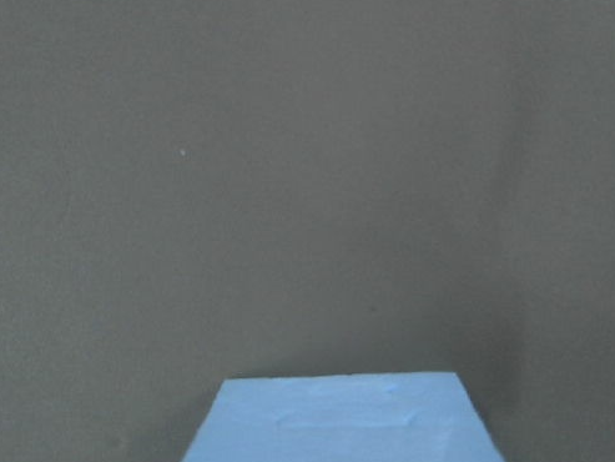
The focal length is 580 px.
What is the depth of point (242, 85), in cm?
15.1
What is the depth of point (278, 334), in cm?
15.7
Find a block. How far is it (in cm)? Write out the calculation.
Position in the image: (371, 441)
Edges: (193, 441), (490, 441)
Size in pixels = 490 - 193 = 297 px
Actual size ≈ 6.0 cm
Depth = focal length × actual size / size in pixels = 580 × 6.0 / 297 = 11.7 cm
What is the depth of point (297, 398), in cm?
14.0
